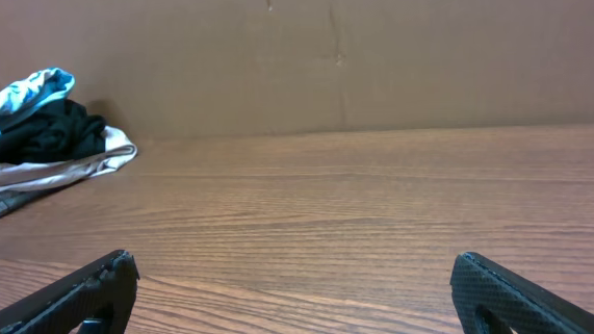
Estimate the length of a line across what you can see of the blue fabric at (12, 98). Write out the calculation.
Physical size ~ 6.3 cm
Edge pixels: (7, 86), (23, 120)
Size in pixels = sqrt((23 - 7)**2 + (120 - 86)**2) = 38 px
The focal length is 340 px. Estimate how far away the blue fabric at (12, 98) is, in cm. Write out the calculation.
Depth = focal length * physical size / size in pixels = 340 * 6.3 / 38 = 56.4 cm
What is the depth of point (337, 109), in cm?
62.8
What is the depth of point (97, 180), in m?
0.62
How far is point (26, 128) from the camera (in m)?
0.56
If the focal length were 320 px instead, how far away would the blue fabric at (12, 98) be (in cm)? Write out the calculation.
Depth = focal length * physical size / size in pixels = 320 * 6.3 / 38 = 53.1 cm
